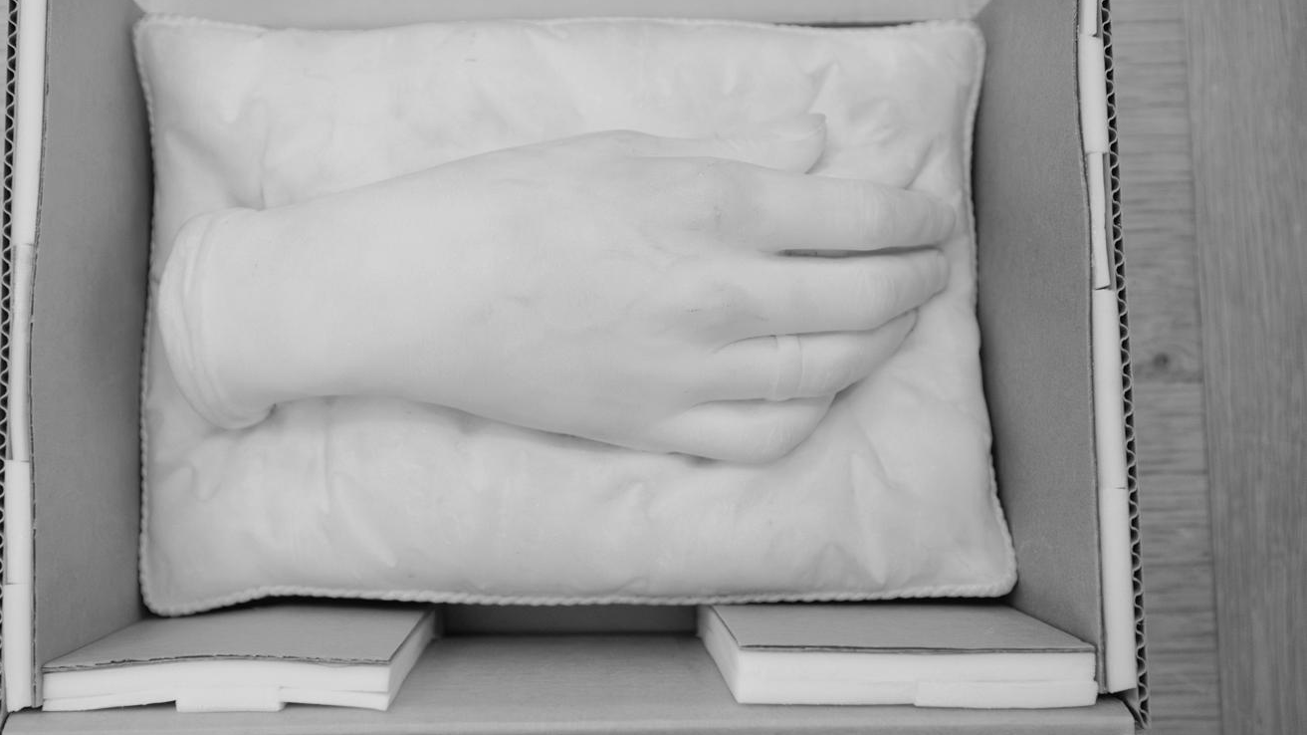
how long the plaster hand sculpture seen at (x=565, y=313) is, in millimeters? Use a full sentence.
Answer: The longest visible dimension of the plaster hand sculpture seen at (x=565, y=313) is 264 mm.
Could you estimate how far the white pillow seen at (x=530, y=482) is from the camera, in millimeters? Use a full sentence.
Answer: The white pillow seen at (x=530, y=482) is at a depth of 440 mm.
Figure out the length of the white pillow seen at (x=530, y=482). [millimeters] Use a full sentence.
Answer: In real life, the white pillow seen at (x=530, y=482) is about 271 mm long.
